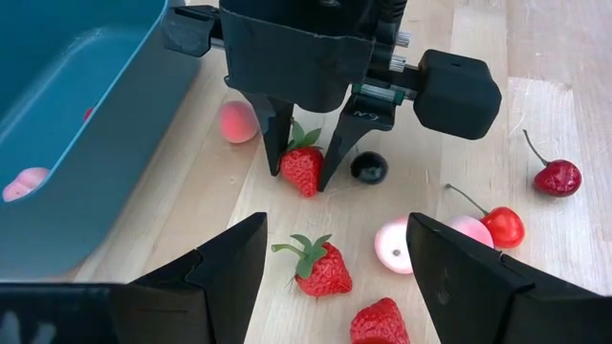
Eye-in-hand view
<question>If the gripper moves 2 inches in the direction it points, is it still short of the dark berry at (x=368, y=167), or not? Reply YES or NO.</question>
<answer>YES</answer>
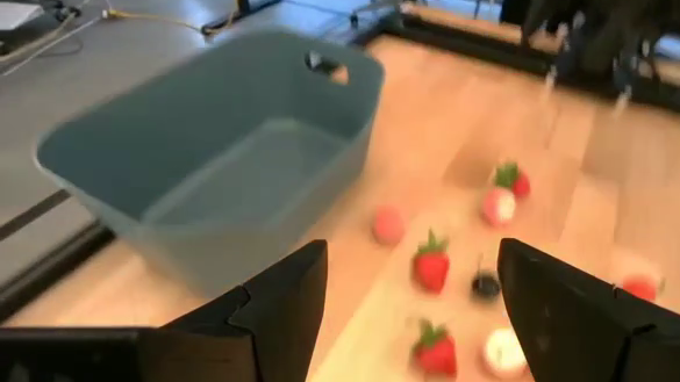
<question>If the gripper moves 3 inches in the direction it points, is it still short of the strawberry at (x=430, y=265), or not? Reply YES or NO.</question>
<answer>YES</answer>
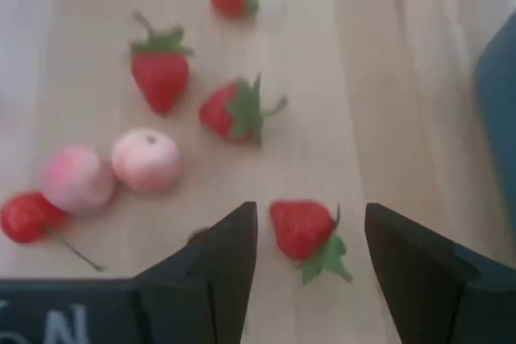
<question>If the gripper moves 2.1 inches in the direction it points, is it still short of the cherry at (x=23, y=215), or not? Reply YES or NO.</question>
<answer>NO</answer>
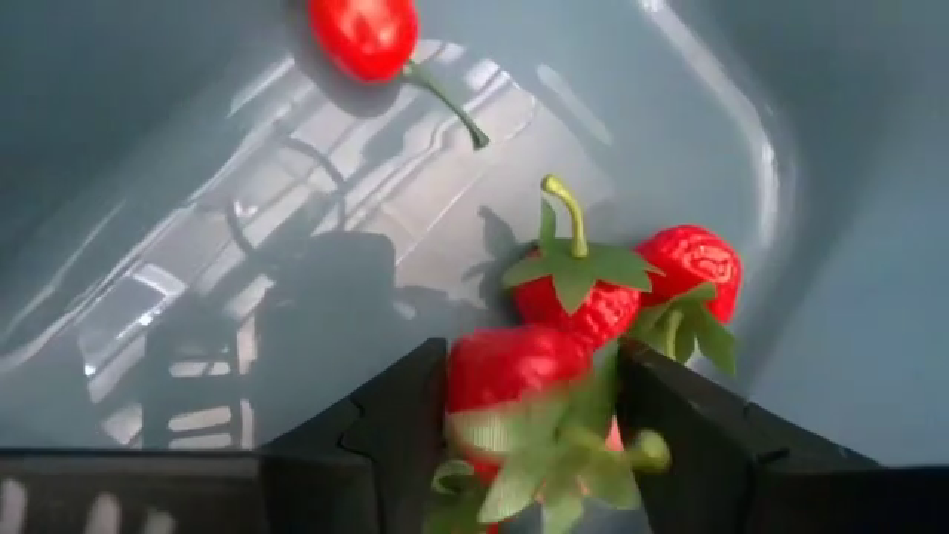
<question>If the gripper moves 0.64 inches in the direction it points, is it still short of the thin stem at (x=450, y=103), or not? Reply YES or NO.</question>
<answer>YES</answer>
